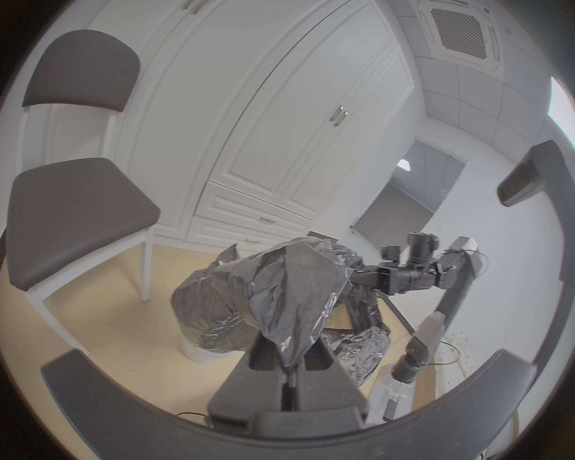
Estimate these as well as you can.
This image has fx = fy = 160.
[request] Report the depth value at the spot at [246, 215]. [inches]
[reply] 32.5 in
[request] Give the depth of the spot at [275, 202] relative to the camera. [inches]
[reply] 34.4 in
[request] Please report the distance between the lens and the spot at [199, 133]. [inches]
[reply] 18.8 in
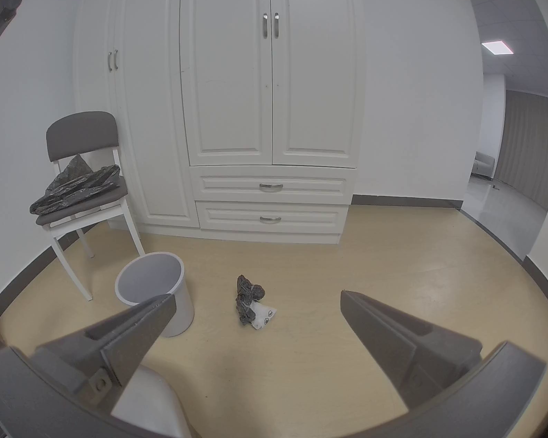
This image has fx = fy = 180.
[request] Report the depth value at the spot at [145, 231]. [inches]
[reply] 39.8 in
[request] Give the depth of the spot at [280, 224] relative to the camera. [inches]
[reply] 37.3 in
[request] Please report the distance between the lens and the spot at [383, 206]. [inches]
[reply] 58.8 in
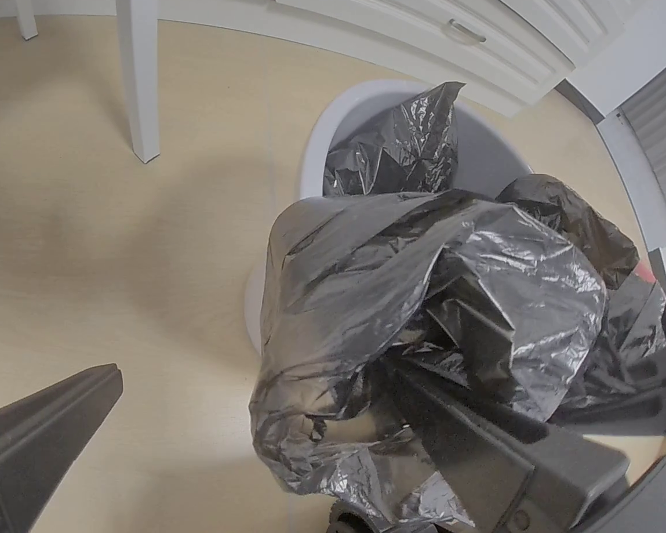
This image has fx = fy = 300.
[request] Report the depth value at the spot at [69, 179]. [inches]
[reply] 10.1 in
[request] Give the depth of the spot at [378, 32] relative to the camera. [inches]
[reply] 19.9 in
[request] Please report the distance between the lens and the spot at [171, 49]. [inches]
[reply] 14.6 in
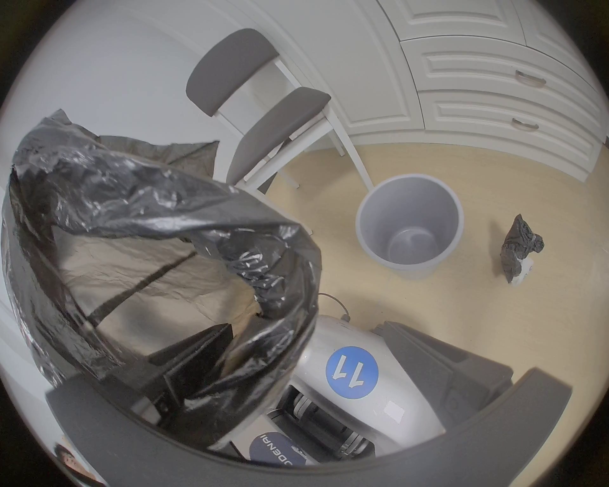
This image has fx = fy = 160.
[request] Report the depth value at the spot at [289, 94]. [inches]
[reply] 20.2 in
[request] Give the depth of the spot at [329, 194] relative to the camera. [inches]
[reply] 31.4 in
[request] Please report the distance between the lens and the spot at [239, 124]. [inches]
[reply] 36.1 in
